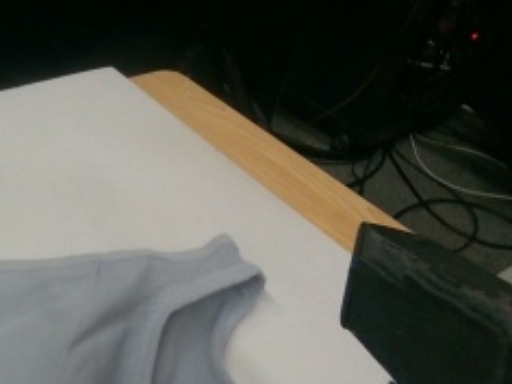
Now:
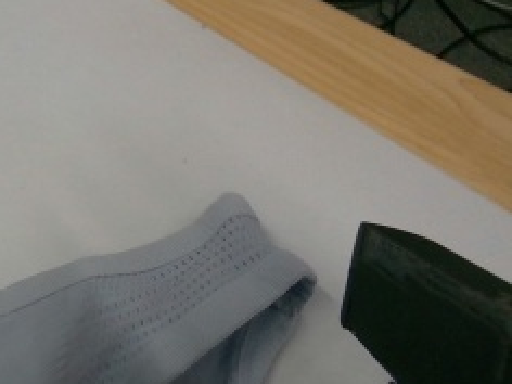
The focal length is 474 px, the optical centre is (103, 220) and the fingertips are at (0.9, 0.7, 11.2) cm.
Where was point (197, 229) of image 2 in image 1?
[202, 249]
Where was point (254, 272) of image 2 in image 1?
[228, 269]
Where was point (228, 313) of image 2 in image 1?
[207, 286]
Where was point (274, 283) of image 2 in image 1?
[239, 273]
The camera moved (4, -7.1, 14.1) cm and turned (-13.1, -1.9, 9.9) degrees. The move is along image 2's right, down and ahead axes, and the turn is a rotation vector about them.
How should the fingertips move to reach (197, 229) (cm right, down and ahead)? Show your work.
Match in image 1: (202, 249)
Lens distortion: small
With the camera's turn undone = (202, 249) rotated by (13.1, 1.9, -9.9) degrees = (214, 121)
Disparity in y = 121 - 229 = -108 px
Pixels from centre = 121 - 220 = -99 px
Depth = (focal length × move down - pixels from centre × move ahead) / disparity = (474 × (-7.1) - (-99) × 14.1) / (-108) = (-3365.4 - (-1395.9)) / (-108) = -1969.5 / (-108) = 18.2 cm
Right of the camera = (x - centre x) × depth / focal length = (197 - 103) × 18.2 / 474 = 3.6 cm
Down from the camera = (y - centre y) × depth / focal length = (229 - 220) × 18.2 / 474 = 0.3 cm
From the fingertips = (right, down, depth) - fingertips = (3.6, 0.3, 18.2) - (0.9, 0.7, 11.2) = (2.7, -0.4, 7.0) cm
Between the fingers? no
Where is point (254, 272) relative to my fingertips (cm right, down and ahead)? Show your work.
Match in image 1: (228, 269)
Lens distortion: small
With the camera's turn undone = (228, 269) rotated by (13.1, 1.9, -9.9) degrees = (243, 137)
Disparity in y = 137 - 272 = -135 px
Pixels from centre = 137 - 220 = -83 px
Depth = (focal length × move down - pixels from centre × move ahead) / disparity = (474 × (-7.1) - (-83) × 14.1) / (-135) = (-3365.4 - (-1170.3)) / (-135) = -2195.1 / (-135) = 16.3 cm
Right of the camera = (x - centre x) × depth / focal length = (254 - 103) × 16.3 / 474 = 5.2 cm
Down from the camera = (y - centre y) × depth / focal length = (272 - 220) × 16.3 / 474 = 1.8 cm
From the fingertips = (right, down, depth) - fingertips = (5.2, 1.8, 16.3) - (0.9, 0.7, 11.2) = (4.3, 1.1, 5.1) cm
Between the fingers? no
